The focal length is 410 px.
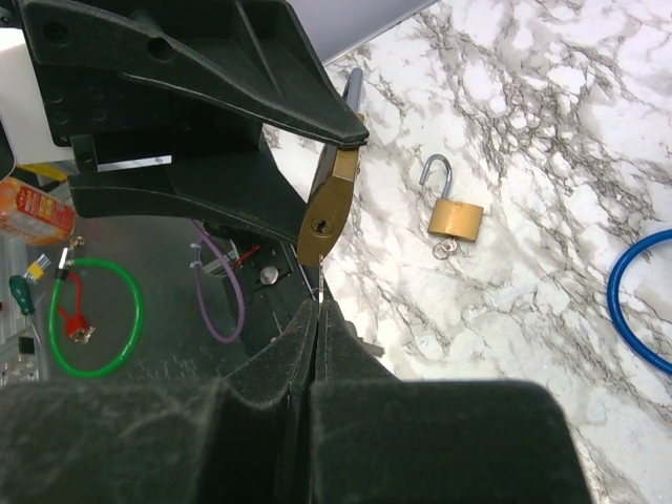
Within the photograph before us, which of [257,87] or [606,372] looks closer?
[257,87]

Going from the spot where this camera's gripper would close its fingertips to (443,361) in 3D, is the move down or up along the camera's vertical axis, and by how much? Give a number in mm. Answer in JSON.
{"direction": "down", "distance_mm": 118}

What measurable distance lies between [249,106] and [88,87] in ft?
0.234

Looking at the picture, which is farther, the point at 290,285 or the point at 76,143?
the point at 290,285

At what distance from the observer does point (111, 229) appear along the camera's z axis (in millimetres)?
769

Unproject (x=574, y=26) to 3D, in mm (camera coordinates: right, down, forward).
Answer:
(365, -352, 630)

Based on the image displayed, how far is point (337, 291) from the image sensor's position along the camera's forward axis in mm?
602

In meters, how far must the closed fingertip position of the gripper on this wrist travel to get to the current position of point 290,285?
0.482

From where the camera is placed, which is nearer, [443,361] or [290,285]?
[443,361]

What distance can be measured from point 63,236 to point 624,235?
3.035 feet

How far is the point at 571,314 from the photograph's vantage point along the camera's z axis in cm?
50.3

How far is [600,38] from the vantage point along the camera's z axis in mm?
611

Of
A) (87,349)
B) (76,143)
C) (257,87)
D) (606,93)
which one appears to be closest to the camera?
(257,87)

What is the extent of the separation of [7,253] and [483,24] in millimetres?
1003

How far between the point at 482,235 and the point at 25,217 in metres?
0.752

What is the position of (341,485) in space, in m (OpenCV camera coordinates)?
(0.000, 0.016, 0.029)

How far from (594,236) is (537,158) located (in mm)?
135

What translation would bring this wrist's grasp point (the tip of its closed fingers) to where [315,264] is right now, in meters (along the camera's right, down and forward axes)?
(-0.005, -0.015, 0.040)

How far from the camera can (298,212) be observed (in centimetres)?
21.2

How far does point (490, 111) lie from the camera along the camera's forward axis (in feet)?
2.047

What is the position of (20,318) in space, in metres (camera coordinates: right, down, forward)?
(-0.595, 0.120, 0.761)

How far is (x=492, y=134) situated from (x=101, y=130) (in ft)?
1.827

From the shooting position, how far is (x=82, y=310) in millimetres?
724

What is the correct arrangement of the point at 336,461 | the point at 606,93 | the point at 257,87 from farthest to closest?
the point at 606,93
the point at 257,87
the point at 336,461

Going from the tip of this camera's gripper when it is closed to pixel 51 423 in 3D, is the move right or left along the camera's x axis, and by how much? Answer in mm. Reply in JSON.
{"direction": "left", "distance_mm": 16}

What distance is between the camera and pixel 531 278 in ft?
1.736

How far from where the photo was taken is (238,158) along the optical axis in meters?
0.229
